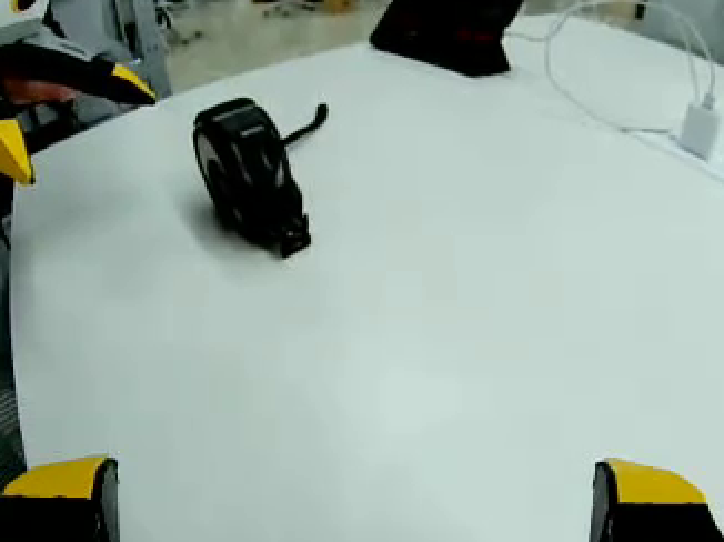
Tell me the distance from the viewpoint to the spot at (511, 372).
0.222 m

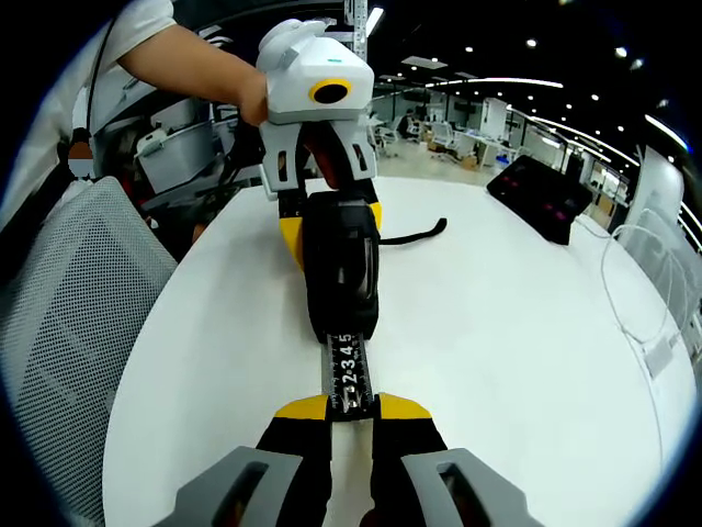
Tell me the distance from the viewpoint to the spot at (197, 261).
0.237 m

